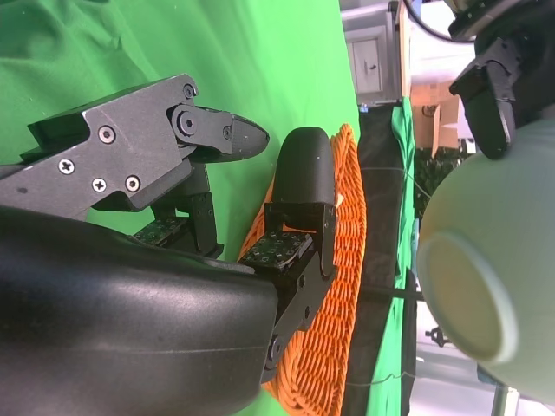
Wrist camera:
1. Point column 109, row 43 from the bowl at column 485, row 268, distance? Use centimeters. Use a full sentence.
Measured in 3D, the distance from point column 109, row 43 to the bowl at column 485, row 268 is 25.5 centimeters.
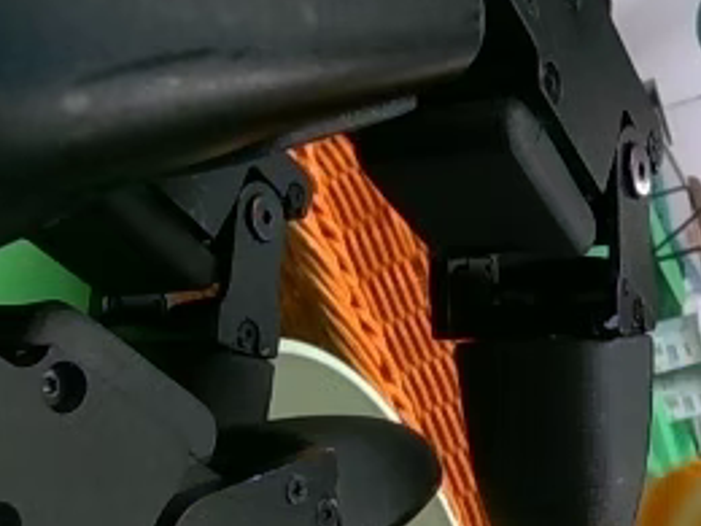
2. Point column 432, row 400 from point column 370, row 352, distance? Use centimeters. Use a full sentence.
Measured in 3D, the distance from point column 432, row 400 to point column 370, row 352 is 17.6 centimeters.
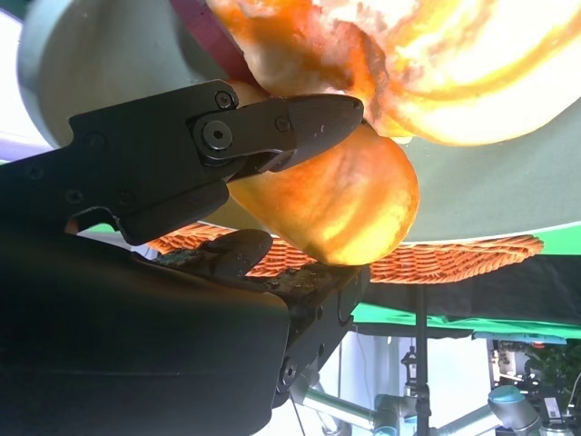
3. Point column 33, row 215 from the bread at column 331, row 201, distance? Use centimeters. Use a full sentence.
Measured in 3D, the distance from point column 33, row 215 to the bread at column 331, row 201 is 8.6 centimeters.
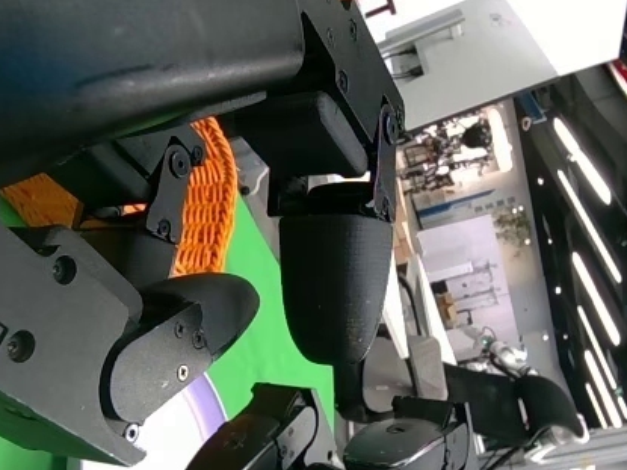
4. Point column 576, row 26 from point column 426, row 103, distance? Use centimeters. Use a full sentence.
Measured in 3D, the distance from point column 576, row 26 to point column 426, row 103 is 114.1 centimeters.
